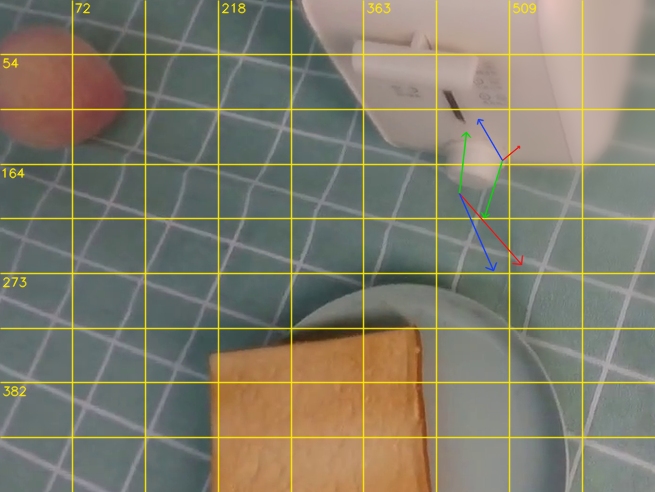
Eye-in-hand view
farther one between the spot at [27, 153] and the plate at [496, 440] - The spot at [27, 153]
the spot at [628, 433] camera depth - 42 cm
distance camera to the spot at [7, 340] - 60 cm
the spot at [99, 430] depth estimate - 55 cm
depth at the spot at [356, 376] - 43 cm
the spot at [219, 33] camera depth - 62 cm
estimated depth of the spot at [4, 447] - 57 cm
